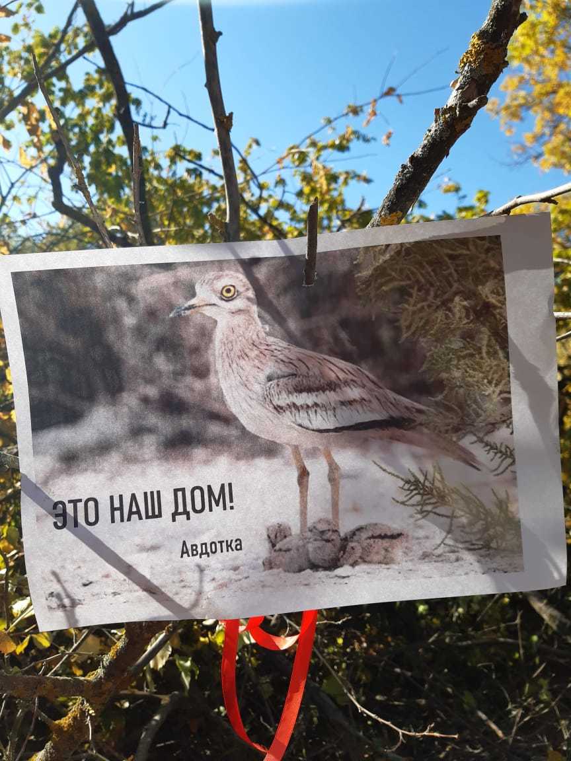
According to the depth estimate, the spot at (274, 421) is 48.9 cm from the camera.
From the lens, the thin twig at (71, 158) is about 55.6 cm away.
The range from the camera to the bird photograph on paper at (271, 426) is 48.8 cm.
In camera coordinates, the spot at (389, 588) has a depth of 49.1 cm.
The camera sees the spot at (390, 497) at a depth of 48.9 cm.
